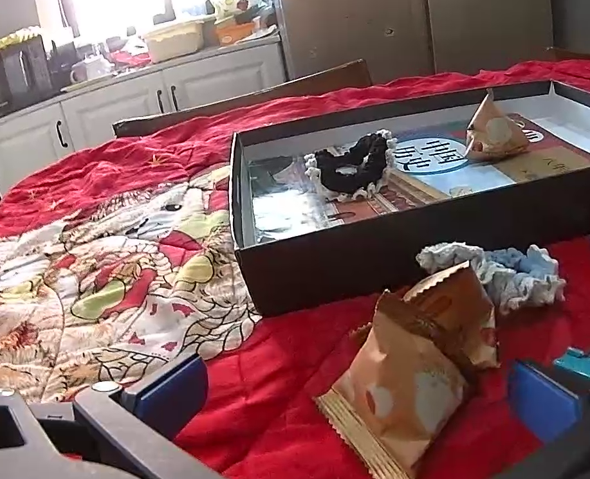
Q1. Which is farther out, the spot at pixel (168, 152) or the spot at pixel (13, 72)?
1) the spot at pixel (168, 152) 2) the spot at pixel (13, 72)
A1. 2

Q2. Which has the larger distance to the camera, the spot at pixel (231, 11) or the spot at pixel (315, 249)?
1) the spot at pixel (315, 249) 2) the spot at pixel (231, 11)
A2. 2

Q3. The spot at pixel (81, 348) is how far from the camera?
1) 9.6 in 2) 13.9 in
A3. 1

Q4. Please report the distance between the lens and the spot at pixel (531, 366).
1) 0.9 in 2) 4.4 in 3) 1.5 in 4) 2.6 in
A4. 2

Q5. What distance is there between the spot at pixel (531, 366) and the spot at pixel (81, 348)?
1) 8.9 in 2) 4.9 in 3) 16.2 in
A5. 1

